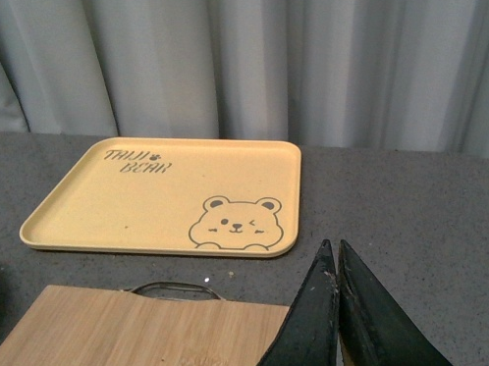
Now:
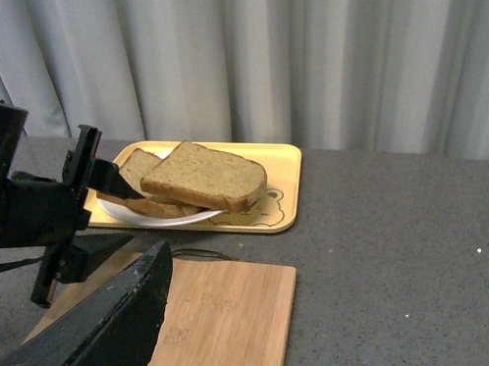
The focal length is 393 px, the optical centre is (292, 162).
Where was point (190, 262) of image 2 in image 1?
[168, 302]
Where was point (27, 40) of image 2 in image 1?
out of view
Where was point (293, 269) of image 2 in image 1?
hidden
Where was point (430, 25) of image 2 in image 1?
[457, 1]
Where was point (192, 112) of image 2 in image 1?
[173, 104]
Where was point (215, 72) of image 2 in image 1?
[199, 56]
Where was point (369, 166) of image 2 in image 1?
[380, 168]
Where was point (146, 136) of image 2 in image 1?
[119, 131]
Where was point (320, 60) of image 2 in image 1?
[324, 43]
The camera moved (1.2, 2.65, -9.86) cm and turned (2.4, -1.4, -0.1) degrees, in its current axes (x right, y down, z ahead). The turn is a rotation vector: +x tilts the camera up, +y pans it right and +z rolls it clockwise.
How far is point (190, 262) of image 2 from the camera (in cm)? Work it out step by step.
Same point in image 1: (168, 302)
Lens distortion: small
Corrected for the turn = (168, 302) rotated by (-2.4, 1.4, 0.1) degrees = (176, 320)
Shift in y = 320 - 262 = 58 px
Pixels from centre = 320 - 162 = 158 px
Depth = (focal length * move down - pixels from centre * move ahead) / shift = (393 * 2.65 - 158 * (-9.86)) / 58 = (1041.45 - (-1557.88)) / 58 = 2599.33 / 58 = 44.8 cm
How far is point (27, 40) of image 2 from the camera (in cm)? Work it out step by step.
Same point in image 1: out of view, so can't triangulate
Depth ~ 65.6 cm
